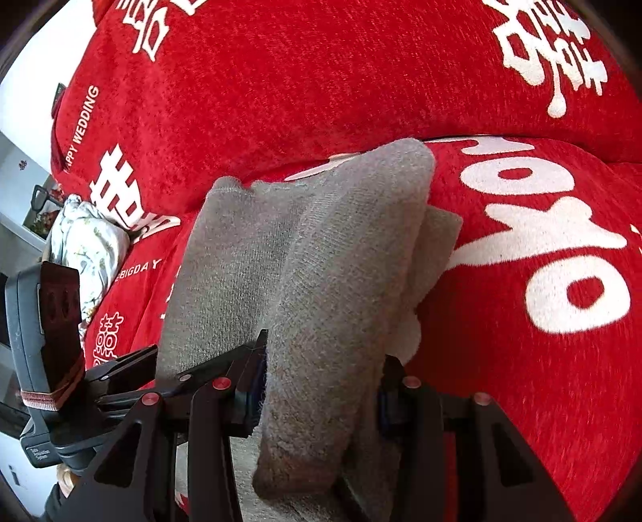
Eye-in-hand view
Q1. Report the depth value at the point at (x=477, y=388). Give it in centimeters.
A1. 11.2 cm

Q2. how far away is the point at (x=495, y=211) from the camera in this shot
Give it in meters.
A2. 0.165 m

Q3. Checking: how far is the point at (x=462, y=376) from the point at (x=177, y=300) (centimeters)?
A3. 19.3 cm

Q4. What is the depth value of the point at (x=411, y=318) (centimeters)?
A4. 15.4 cm

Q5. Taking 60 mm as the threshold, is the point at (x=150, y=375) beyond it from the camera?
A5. yes

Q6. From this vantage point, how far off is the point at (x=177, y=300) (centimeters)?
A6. 15.3 cm

